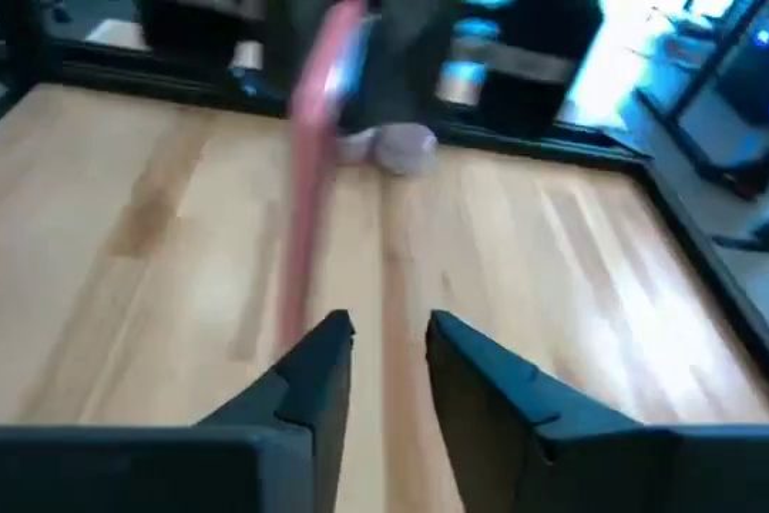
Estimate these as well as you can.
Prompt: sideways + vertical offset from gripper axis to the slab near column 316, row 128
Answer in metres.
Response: 0.021 metres left; 0.045 metres up

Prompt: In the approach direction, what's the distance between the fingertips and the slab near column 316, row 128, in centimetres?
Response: roughly 3.0 centimetres

